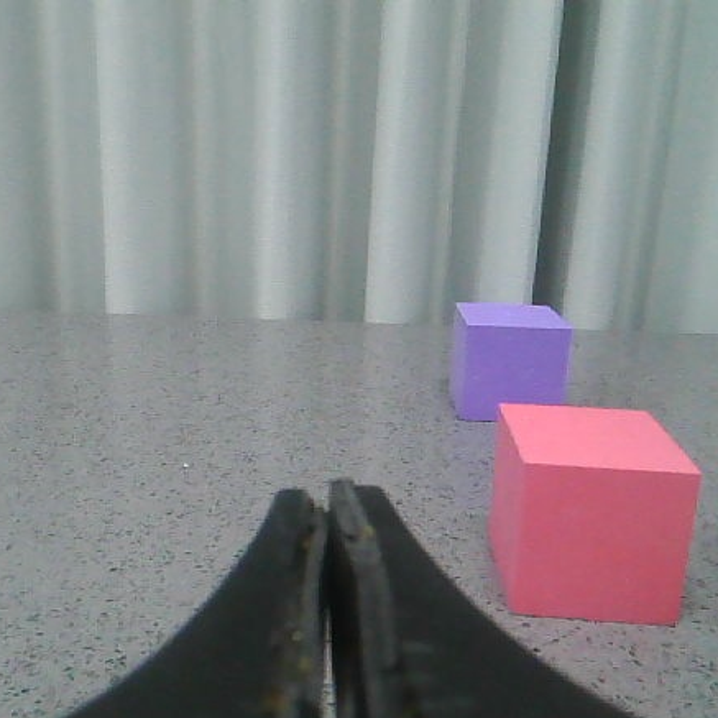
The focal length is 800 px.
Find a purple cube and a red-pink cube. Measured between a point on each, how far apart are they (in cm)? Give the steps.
Purple cube: pixel (511, 349), depth ≈ 47.2 cm
Red-pink cube: pixel (595, 493), depth ≈ 28.1 cm
Difference across the image ≈ 5.4 cm
Depth difference = 47.2 - 28.1 = 19.1 cm
Distance = sqrt(difference across the image^2 + depth difference^2) = sqrt(5.4^2 + 19.1^2) = 19.8 cm
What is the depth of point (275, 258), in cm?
69.9
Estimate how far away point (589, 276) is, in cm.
70.8
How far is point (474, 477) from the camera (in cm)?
40.8
